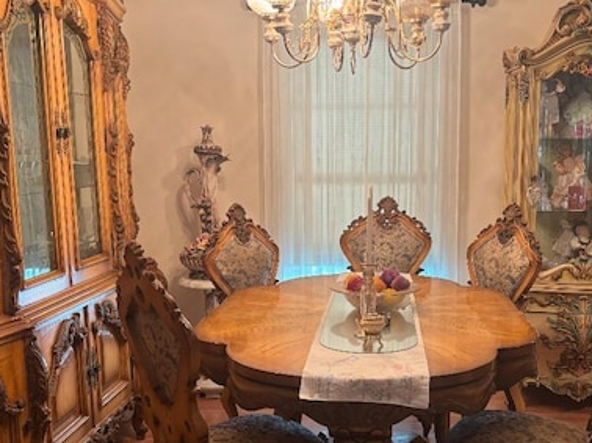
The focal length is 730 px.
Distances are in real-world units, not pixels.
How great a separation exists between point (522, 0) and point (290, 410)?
3089 millimetres

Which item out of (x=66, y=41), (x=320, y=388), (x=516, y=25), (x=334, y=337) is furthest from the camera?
(x=516, y=25)

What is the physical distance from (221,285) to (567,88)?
7.10 feet

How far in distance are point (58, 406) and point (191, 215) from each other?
6.22 feet

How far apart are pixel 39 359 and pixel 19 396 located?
145 millimetres

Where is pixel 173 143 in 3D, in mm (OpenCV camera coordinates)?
(-743, -469, 4539)

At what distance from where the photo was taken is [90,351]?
3.08 m

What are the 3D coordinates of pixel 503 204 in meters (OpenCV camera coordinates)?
(1.20, -0.10, 4.19)

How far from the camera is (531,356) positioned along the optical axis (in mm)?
2295

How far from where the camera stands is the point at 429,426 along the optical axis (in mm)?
3179

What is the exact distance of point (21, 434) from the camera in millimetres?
2554

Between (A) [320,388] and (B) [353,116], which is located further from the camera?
(B) [353,116]

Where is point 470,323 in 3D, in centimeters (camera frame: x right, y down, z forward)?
(63, 37, 261)

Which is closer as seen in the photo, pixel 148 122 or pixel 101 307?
pixel 101 307

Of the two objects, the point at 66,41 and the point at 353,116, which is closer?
the point at 66,41

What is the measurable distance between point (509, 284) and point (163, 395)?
1907 mm

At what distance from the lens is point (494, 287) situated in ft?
11.3

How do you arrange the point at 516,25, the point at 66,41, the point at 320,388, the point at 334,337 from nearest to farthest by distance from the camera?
the point at 320,388
the point at 334,337
the point at 66,41
the point at 516,25

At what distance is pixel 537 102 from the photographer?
13.0ft

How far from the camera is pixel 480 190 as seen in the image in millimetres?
4334

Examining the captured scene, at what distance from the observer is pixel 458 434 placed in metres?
2.32

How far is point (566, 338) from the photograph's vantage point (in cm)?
387

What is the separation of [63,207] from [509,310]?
5.97 feet
